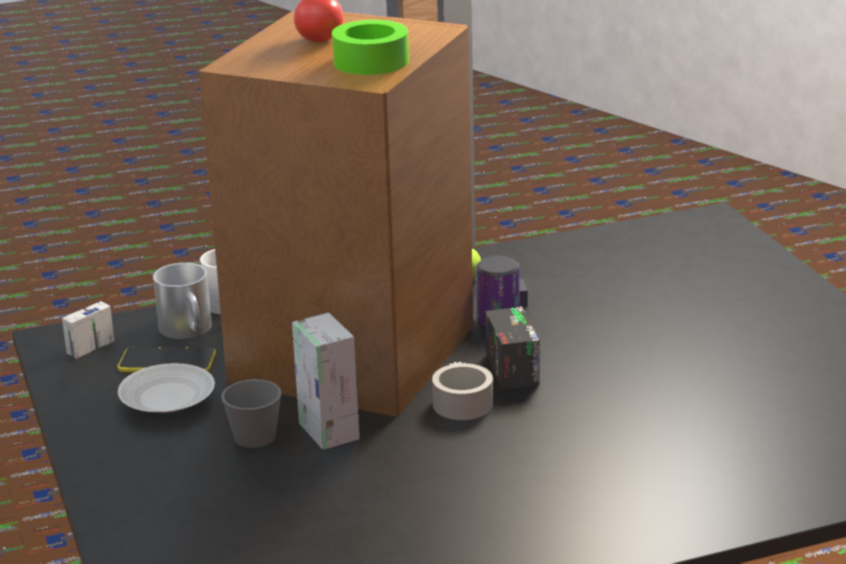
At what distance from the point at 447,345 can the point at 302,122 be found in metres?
0.518

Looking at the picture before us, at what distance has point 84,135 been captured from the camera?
5764 millimetres

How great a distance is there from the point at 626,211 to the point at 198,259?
1.255 m

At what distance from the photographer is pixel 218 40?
21.682 ft

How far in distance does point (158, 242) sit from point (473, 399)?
2453 millimetres

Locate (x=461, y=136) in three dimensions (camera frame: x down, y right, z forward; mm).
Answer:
(-236, 62, 2797)

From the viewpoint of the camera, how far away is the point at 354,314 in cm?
267.6

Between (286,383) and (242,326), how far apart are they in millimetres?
117

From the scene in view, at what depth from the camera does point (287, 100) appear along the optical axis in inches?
100.69

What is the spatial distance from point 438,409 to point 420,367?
0.294 ft

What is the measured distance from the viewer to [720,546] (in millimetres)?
2392

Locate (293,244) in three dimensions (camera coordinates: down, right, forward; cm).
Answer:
(-5.8, -19.9, 266.5)

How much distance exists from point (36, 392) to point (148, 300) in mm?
1833

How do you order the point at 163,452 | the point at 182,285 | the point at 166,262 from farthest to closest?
1. the point at 166,262
2. the point at 182,285
3. the point at 163,452

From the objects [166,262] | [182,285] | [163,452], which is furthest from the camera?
[166,262]

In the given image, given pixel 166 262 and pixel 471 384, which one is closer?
pixel 471 384

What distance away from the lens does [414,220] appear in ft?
8.748

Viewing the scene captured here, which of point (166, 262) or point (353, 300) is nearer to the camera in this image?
point (353, 300)

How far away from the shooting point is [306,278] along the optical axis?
268.3cm

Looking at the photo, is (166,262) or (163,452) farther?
(166,262)

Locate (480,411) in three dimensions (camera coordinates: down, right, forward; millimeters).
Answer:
(204, 91, 2718)

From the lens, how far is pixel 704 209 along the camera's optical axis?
11.172ft

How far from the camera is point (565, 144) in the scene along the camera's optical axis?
557.4cm
